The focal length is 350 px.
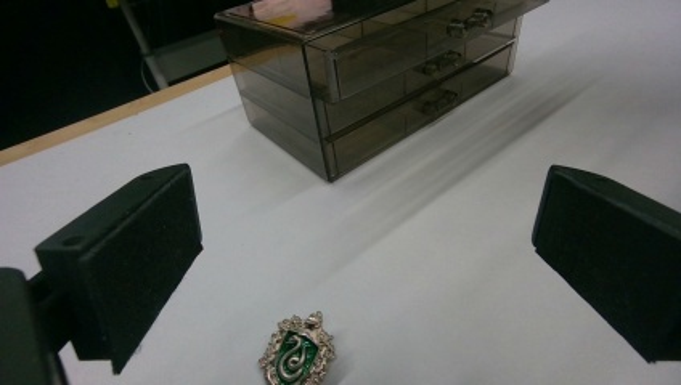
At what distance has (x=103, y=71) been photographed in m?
1.454

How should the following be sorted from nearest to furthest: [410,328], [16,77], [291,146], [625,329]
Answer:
[625,329] < [410,328] < [291,146] < [16,77]

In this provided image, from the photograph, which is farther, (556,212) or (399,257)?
(399,257)

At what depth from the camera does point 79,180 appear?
12.58 inches

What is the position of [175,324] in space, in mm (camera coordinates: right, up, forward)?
(-91, -73, 192)

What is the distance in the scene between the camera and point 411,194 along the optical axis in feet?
0.806

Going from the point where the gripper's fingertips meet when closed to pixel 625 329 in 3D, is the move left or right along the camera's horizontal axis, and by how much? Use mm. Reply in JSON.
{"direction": "right", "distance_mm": 48}

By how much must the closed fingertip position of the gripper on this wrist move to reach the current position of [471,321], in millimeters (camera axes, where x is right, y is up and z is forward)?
(55, -62, 60)

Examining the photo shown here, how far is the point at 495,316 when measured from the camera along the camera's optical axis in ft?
0.562

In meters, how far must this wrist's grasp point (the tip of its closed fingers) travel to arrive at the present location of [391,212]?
0.126

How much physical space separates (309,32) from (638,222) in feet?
0.617

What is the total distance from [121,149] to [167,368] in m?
0.261

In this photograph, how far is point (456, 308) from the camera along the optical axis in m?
0.177

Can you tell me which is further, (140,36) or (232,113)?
(140,36)

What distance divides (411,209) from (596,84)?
24.2cm

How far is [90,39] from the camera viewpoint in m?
1.378

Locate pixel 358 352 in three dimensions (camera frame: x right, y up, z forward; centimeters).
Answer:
(0.9, -7.7, 16.8)

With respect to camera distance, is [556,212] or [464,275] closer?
[556,212]

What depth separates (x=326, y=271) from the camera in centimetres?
20.6

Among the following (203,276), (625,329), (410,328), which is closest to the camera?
(625,329)

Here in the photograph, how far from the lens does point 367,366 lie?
16.2cm

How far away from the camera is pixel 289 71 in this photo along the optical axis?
8.95 inches

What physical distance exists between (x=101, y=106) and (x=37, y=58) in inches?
10.18

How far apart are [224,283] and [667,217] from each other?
0.661 feet

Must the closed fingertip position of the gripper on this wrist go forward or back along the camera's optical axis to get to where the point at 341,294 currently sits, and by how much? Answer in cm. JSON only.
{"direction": "forward", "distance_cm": 8.1}

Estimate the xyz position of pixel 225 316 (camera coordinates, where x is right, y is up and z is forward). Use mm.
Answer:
(-64, -69, 192)

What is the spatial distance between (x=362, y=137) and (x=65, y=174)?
29.0 cm
